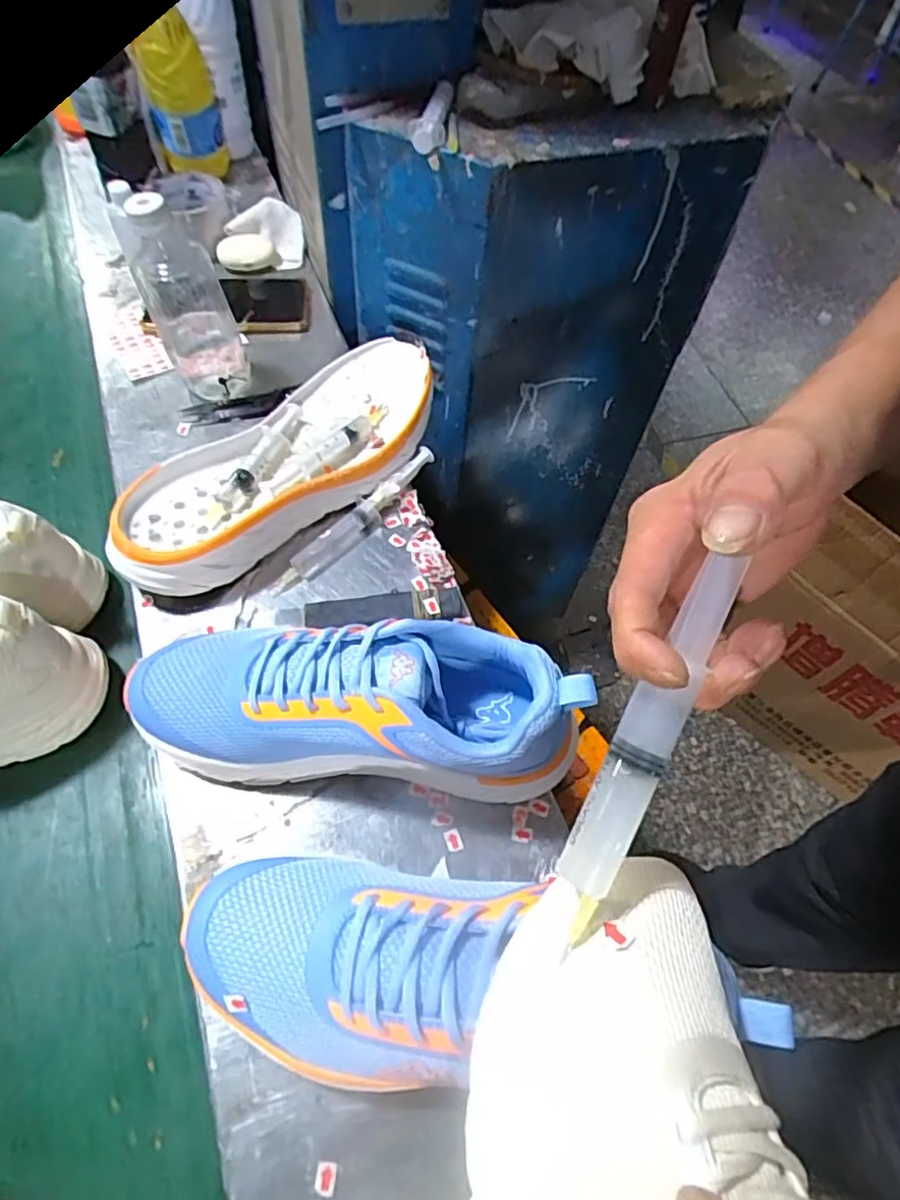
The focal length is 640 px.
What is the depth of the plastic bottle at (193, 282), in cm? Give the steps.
Edge pixels: (142, 191), (227, 400)
Physical span: about 19.5 cm
Apparent span = sqrt((227 - 142)^2 + (400 - 191)^2) = 226 px
Depth = focal length * physical span / apparent span = 640 * 19.5 / 226 = 55.2 cm
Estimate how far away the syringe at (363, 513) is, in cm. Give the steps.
Edge pixels: (272, 595), (434, 458)
Physical span: about 17.4 cm
Apparent span = sqrt((434 - 272)^2 + (595 - 458)^2) = 212 px
Depth = focal length * physical span / apparent span = 640 * 17.4 / 212 = 52.5 cm
